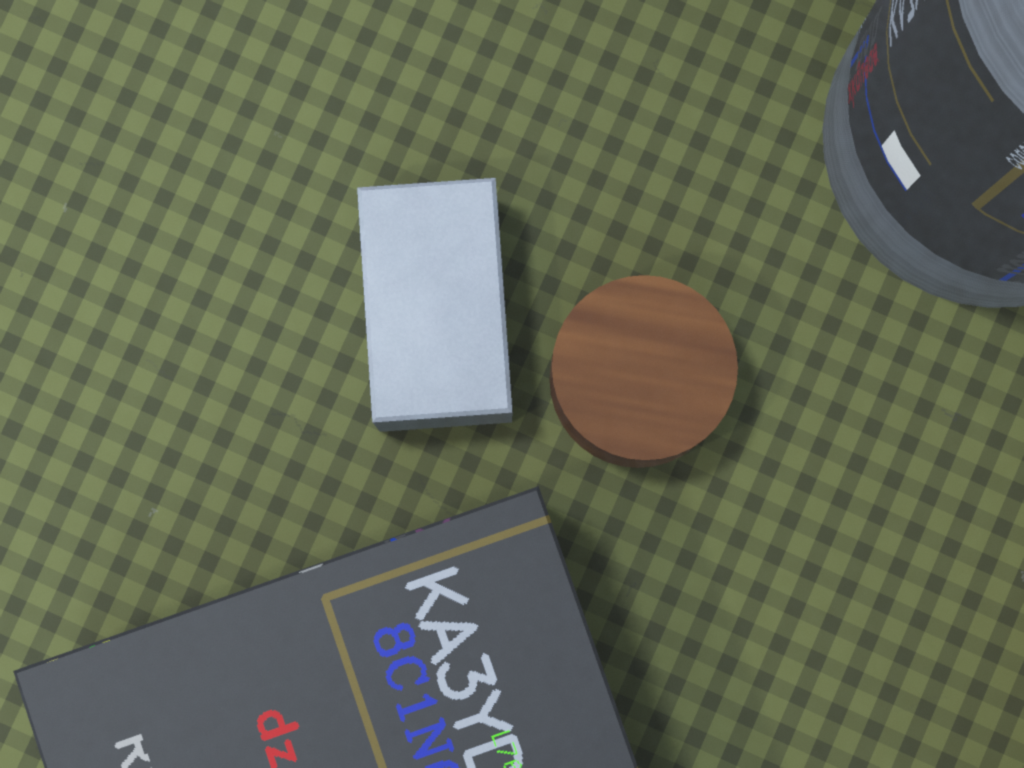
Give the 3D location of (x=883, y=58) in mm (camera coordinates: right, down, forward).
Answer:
(80, -70, 444)

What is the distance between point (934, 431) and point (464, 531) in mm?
135

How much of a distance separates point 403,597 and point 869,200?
14.8cm

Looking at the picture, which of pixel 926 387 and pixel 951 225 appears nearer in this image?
pixel 951 225

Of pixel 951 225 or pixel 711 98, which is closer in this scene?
pixel 951 225

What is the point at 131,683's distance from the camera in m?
0.454

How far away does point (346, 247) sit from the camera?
0.527m

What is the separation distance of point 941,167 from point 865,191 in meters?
0.064

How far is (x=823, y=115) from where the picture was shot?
53.1cm

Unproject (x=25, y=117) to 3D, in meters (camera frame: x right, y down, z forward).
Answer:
(-0.125, -0.068, 0.530)

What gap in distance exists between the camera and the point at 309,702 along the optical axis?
45.4cm

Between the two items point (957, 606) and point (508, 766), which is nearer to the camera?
point (508, 766)

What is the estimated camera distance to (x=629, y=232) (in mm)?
527

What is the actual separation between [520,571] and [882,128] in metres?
0.126

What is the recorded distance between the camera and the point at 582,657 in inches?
17.90

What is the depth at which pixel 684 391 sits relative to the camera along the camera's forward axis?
1.620 feet

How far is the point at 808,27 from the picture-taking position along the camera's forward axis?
0.533 m
